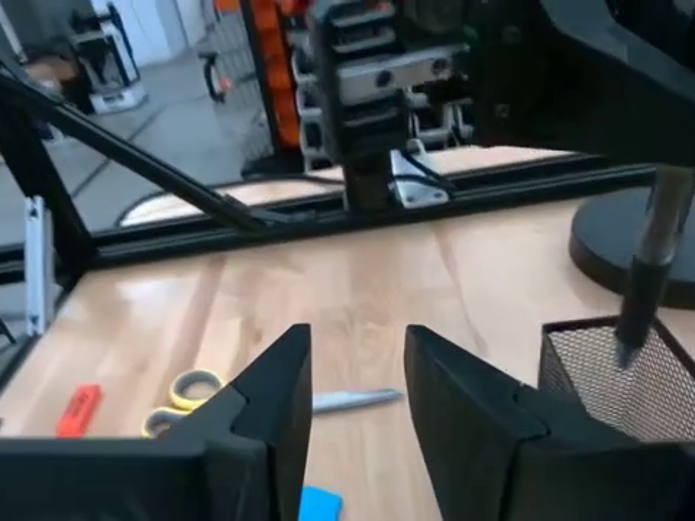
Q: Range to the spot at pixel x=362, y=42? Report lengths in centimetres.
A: 15.8
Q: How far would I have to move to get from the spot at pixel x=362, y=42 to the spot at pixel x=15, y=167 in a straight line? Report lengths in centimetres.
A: 47.7
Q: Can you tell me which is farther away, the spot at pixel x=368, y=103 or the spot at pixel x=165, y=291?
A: spot at pixel x=165, y=291
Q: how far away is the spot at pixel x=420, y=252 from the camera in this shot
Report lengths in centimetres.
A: 48.1
